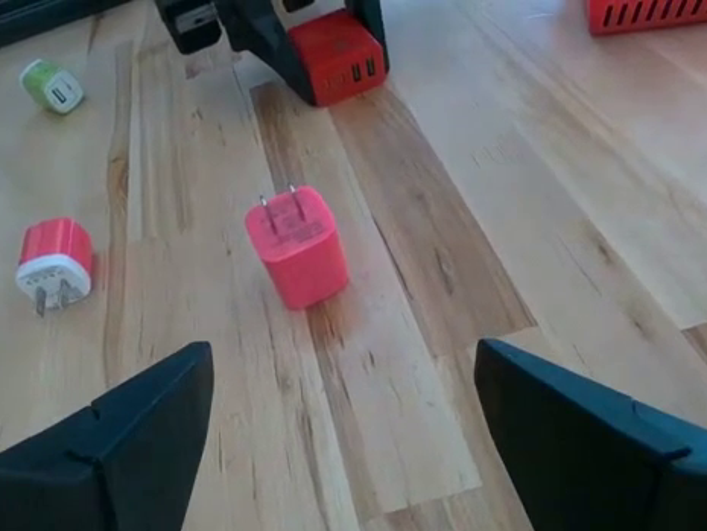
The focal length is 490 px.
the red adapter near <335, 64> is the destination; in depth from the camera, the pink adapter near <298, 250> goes farther
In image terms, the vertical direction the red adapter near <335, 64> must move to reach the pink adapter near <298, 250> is down.
